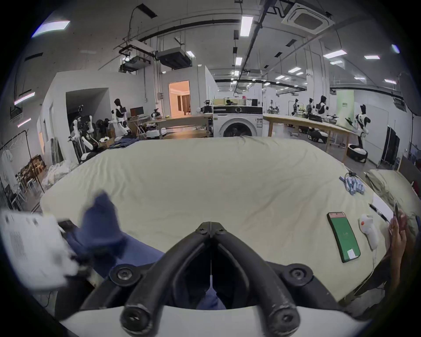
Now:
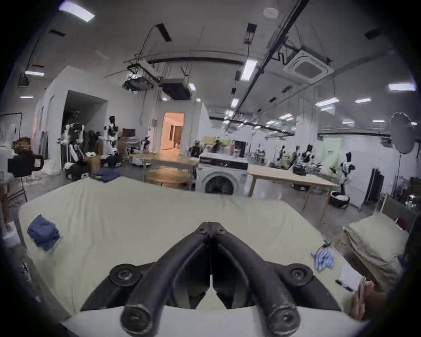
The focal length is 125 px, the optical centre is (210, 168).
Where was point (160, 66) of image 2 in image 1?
[153, 41]
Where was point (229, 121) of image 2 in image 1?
[236, 81]
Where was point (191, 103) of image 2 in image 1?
[193, 69]
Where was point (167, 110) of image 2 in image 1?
[170, 81]
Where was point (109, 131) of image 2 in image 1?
[117, 114]
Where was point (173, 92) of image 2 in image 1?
[172, 62]
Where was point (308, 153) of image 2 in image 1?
[322, 104]
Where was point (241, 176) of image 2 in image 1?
[257, 120]
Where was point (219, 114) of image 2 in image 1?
[225, 75]
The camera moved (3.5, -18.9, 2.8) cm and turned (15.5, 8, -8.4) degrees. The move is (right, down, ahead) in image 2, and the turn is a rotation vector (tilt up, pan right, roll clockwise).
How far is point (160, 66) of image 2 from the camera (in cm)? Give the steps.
Same point in image 1: (153, 41)
Lens distortion: too large to triangulate
Depth ≈ 439.8 cm
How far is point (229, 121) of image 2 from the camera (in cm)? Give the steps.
Same point in image 1: (236, 81)
Lens distortion: too large to triangulate
Depth ≈ 780.8 cm
